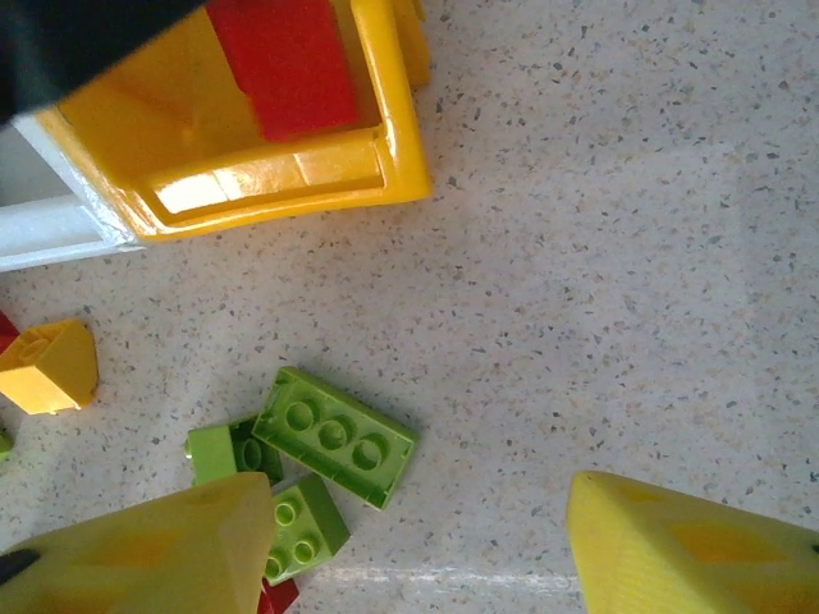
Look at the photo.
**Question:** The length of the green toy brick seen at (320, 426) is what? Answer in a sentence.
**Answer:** Measured end to end, the green toy brick seen at (320, 426) is approximately 64 millimeters.

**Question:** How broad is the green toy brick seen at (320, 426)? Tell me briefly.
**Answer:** The green toy brick seen at (320, 426) measures 34 millimeters across.

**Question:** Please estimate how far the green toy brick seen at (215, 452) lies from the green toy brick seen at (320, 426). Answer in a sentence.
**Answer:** The distance from the green toy brick seen at (215, 452) to the green toy brick seen at (320, 426) is 41 millimeters.

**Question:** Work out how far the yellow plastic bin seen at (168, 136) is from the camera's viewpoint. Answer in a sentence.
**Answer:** Measured from the camera, the yellow plastic bin seen at (168, 136) is 206 millimeters away.

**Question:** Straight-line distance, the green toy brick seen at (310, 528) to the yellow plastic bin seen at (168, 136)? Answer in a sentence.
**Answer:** A straight line from the green toy brick seen at (310, 528) to the yellow plastic bin seen at (168, 136) would be 170 millimeters long.

